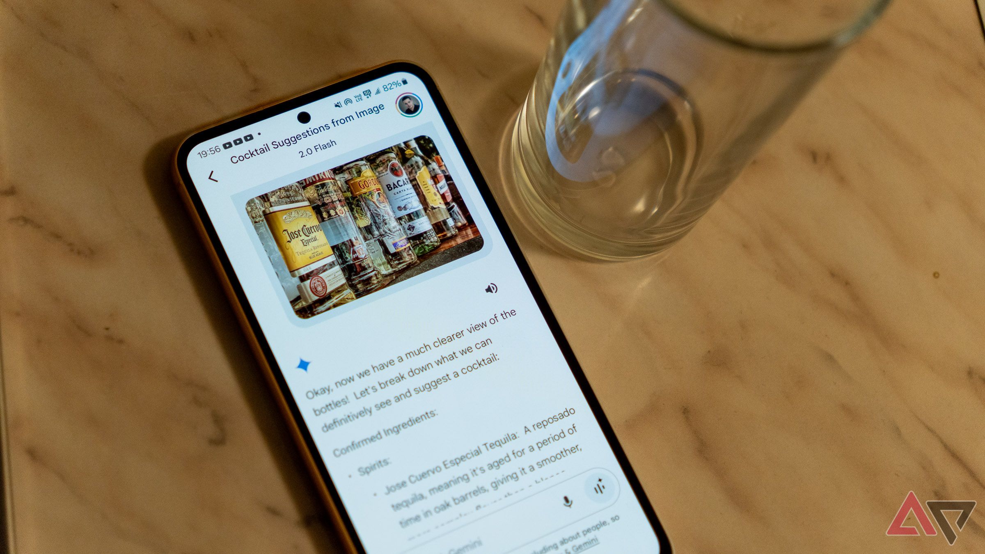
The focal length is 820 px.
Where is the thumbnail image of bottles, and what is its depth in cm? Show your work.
Pixel: (363, 227)
Opposite edges: (267, 256), (460, 195)
Span in pixels = √((460 - 267)² + (256 - 195)²) = 202 px
True span ≈ 5.0 cm
Distance = focal length · true span / span in pixels = 820 · 5.0 / 202 = 20.3 cm
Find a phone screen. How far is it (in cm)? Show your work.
Pixel: (410, 327)
Opposite edges: (268, 111), (555, 548)
Span in pixels = √((555 - 268)² + (548 - 111)²) = 523 px
True span ≈ 12.7 cm
Distance = focal length · true span / span in pixels = 820 · 12.7 / 523 = 19.9 cm
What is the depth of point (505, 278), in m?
0.206
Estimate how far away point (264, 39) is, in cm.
21.6
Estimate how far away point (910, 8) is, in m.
0.243
